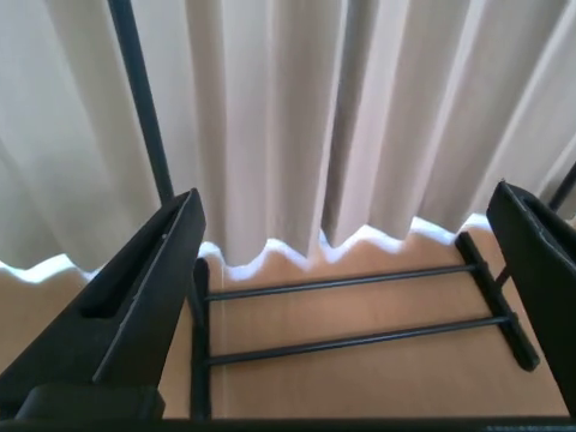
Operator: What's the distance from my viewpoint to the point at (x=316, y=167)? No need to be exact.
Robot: The depth is 85 cm.
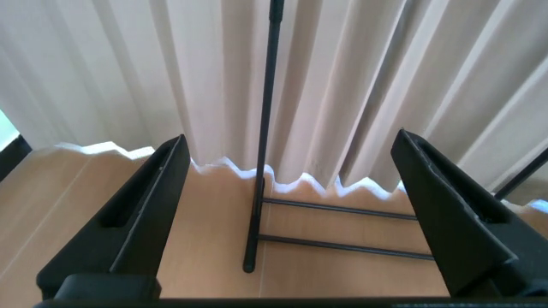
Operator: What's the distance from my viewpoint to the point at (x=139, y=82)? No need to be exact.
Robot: The depth is 97 cm.
